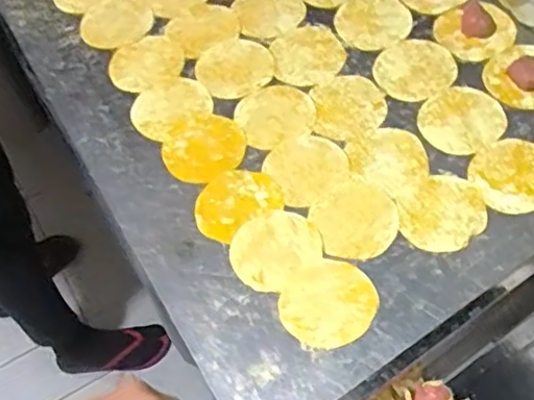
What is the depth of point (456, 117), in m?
0.676
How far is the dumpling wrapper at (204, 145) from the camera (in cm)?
68.3
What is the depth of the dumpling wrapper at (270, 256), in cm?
62.2
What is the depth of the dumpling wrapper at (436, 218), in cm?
63.0
